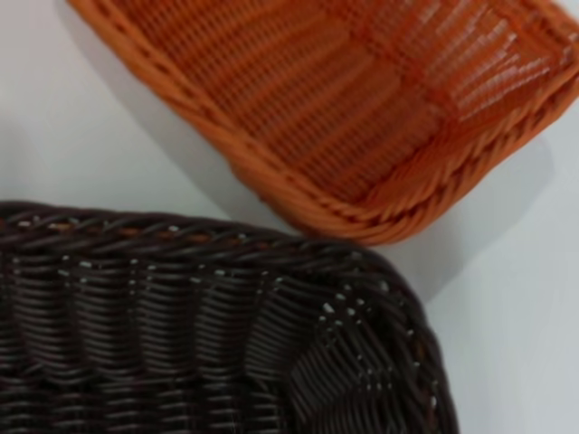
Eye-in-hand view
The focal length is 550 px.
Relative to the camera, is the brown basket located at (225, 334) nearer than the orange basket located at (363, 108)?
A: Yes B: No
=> A
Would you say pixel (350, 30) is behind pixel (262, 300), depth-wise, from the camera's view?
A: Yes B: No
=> A
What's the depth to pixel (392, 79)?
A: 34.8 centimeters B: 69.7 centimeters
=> A
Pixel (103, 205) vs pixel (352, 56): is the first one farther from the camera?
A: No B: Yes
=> A
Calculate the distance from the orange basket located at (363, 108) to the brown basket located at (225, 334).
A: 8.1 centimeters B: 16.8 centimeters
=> B
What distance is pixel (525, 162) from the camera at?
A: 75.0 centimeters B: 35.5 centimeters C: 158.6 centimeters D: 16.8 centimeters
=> B
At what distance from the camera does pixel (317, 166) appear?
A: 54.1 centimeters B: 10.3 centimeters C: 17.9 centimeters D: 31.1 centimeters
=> D
